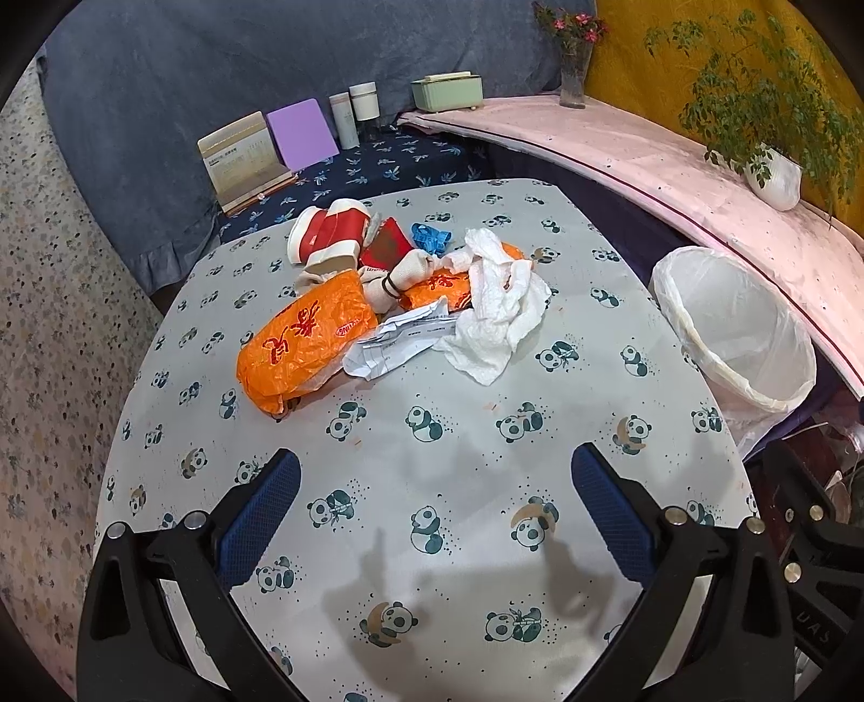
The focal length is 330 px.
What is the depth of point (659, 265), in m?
0.299
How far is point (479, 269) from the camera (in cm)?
29.0
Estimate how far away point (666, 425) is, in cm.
21.3
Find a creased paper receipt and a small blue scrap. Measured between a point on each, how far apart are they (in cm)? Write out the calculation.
Creased paper receipt: pixel (397, 339), depth ≈ 27.4 cm
Small blue scrap: pixel (429, 237), depth ≈ 37.3 cm
Difference in the image plane ≈ 12.5 cm
Depth difference = 37.3 - 27.4 = 9.9 cm
Total distance = sqrt(difference in the image plane^2 + depth difference^2) = sqrt(12.5^2 + 9.9^2) = 15.9 cm
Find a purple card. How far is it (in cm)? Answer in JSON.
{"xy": [303, 132], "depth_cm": 77.6}
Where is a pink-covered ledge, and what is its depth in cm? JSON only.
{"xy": [648, 161], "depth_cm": 48.8}
